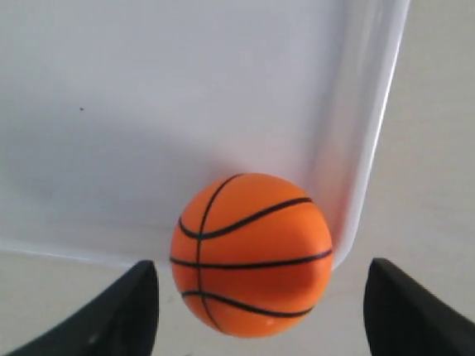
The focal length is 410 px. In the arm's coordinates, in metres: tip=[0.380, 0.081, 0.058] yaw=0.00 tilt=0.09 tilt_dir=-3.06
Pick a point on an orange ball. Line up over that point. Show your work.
Orange ball: at (252, 254)
Where the gripper would land: (263, 276)
Gap right in the picture ≈ -0.004 m
Gap up in the picture ≈ 0.006 m
Picture right, in the arm's axes = (cos(yaw), sin(yaw)) = (cos(0.00), sin(0.00)) = (1.000, 0.000)
Picture up, in the arm's axes = (-sin(yaw), cos(yaw)) = (0.000, 1.000)
Move = gap right × picture right + gap up × picture up = -0.004 × (1.000, 0.000) + 0.006 × (0.000, 1.000) = (-0.004, 0.006) m
Target = tip + move = (0.380, 0.081) + (-0.004, 0.006) = (0.376, 0.087) m
Distance to move = √((-0.004)² + 0.006²) = 0.007 m
Lined up already (within 0.02 m)? 0.007 < 0.02, so yes
